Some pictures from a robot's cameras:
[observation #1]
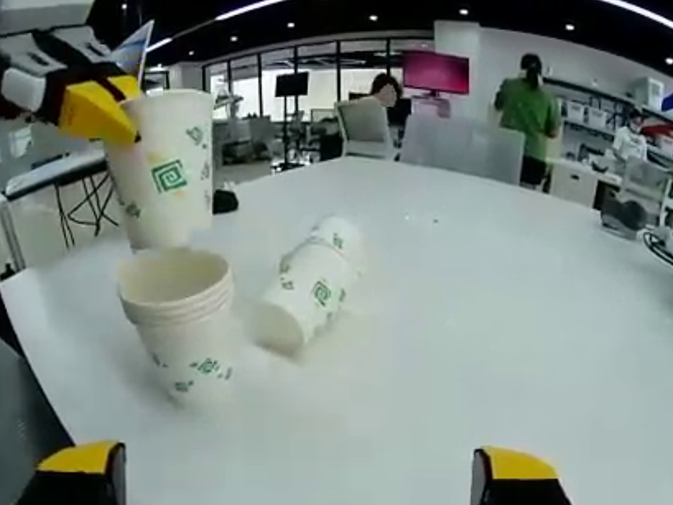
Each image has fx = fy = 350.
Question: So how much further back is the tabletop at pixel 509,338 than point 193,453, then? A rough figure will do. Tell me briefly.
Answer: The tabletop at pixel 509,338 sits 128 millimetres further back.

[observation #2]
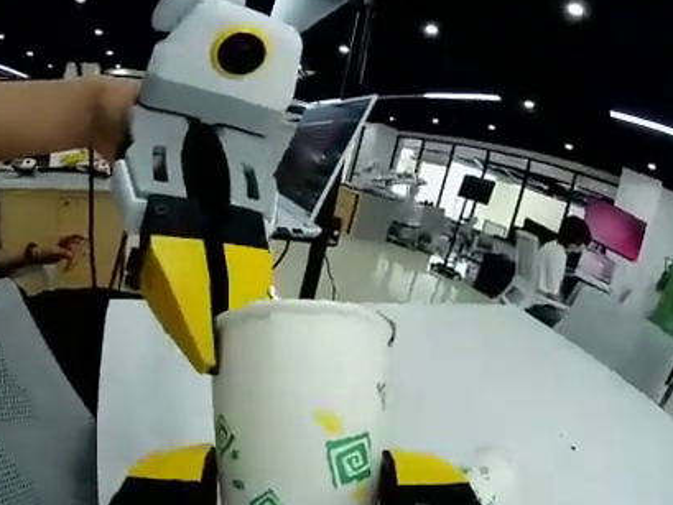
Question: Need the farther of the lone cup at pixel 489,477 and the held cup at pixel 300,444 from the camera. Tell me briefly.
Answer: My answer is the lone cup.

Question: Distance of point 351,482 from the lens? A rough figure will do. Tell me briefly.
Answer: Point 351,482 sits about 83 millimetres away.

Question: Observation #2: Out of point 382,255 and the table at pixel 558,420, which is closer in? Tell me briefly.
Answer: The table at pixel 558,420.

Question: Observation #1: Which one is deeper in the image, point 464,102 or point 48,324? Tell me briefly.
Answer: point 464,102

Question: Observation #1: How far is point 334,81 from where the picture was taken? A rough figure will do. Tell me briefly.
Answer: I'd say 5108 millimetres.

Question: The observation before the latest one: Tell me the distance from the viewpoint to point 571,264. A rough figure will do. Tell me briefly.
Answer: 487 millimetres from the camera.

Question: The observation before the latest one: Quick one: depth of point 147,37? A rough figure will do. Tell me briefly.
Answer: About 476 millimetres.

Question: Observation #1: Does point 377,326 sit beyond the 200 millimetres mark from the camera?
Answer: yes

